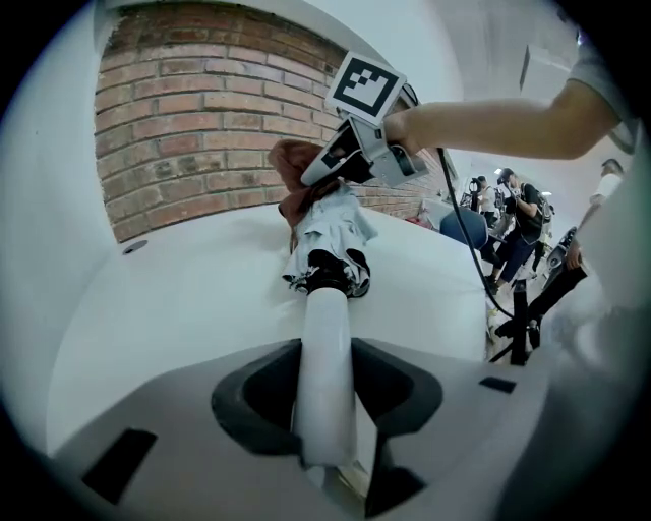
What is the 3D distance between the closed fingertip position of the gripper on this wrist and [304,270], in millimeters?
58

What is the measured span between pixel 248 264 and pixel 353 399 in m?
0.21

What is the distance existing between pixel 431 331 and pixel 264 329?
0.17 meters

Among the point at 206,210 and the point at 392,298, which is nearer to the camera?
the point at 392,298

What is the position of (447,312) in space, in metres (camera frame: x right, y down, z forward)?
(0.154, 0.063, 0.160)

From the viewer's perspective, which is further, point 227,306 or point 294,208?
point 294,208

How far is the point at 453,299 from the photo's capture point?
17.8cm

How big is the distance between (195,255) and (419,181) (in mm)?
1936

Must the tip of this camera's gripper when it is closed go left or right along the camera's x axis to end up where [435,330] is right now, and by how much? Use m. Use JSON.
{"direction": "right", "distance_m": 0.114}

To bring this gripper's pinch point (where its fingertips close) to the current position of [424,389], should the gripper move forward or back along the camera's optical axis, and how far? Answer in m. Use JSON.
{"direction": "back", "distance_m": 0.067}

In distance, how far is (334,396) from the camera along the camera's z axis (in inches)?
2.65

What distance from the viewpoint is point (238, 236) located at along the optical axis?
0.29 m

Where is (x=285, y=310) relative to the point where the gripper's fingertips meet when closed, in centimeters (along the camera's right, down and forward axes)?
(-4.9, -0.4, 4.3)

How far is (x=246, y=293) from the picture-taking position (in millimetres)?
166

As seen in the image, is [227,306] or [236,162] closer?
[227,306]

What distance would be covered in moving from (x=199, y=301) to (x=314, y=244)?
5.78 inches

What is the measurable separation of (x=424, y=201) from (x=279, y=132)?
1.93m

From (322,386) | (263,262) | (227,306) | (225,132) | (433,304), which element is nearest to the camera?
(322,386)

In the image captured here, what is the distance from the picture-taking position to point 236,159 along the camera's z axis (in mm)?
368

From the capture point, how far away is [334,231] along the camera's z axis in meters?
0.14

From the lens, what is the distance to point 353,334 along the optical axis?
0.449ft

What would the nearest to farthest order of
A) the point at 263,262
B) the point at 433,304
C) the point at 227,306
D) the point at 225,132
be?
1. the point at 227,306
2. the point at 433,304
3. the point at 263,262
4. the point at 225,132

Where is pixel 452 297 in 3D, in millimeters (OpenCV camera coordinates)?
(183, 50, 182)

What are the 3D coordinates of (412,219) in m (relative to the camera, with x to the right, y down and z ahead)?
(0.975, -0.488, 1.547)

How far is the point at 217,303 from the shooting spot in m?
0.15

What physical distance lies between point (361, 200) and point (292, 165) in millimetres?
750

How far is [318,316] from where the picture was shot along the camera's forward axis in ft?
0.34
